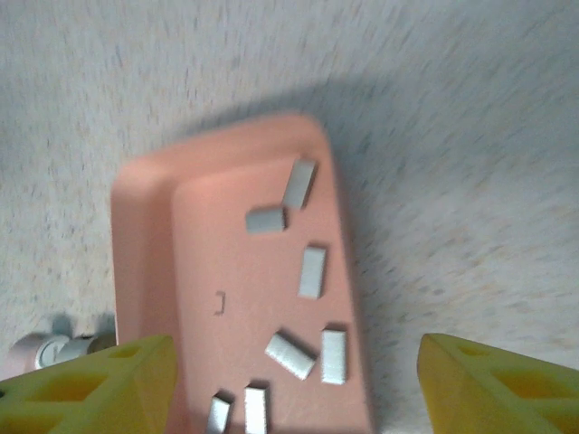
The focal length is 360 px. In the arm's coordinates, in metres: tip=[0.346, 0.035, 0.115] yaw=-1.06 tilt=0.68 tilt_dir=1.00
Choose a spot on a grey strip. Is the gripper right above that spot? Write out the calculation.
Grey strip: at (300, 180)
Where the gripper would land: (360, 310)
Error right in the image ≈ -0.030 m
Error up in the image ≈ 0.071 m
Image right, in the arm's axes = (cos(yaw), sin(yaw)) = (cos(-1.06), sin(-1.06)) = (0.489, -0.872)
Image up, in the arm's axes = (-sin(yaw), cos(yaw)) = (0.872, 0.489)
Move = error right × image right + error up × image up = -0.030 × (0.489, -0.872) + 0.071 × (0.872, 0.489) = (0.047, 0.061) m
Target = tip + move = (0.346, 0.035) + (0.047, 0.061) = (0.393, 0.096) m
Length of the move = √(0.047² + 0.061²) = 0.077 m
Lined up (within 0.02 m)? 0.077 ≥ 0.02, so no
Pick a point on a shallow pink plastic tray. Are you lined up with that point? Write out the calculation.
Shallow pink plastic tray: at (185, 250)
Where the gripper would land: (360, 310)
Error right in the image ≈ -0.113 m
Error up in the image ≈ 0.034 m
Image right, in the arm's axes = (cos(yaw), sin(yaw)) = (cos(-1.06), sin(-1.06)) = (0.489, -0.872)
Image up, in the arm's axes = (-sin(yaw), cos(yaw)) = (0.872, 0.489)
Move = error right × image right + error up × image up = -0.113 × (0.489, -0.872) + 0.034 × (0.872, 0.489) = (-0.026, 0.115) m
Target = tip + move = (0.346, 0.035) + (-0.026, 0.115) = (0.320, 0.150) m
Length of the move = √((-0.026)² + 0.115²) = 0.118 m
Lined up (within 0.02 m)? 0.118 ≥ 0.02, so no
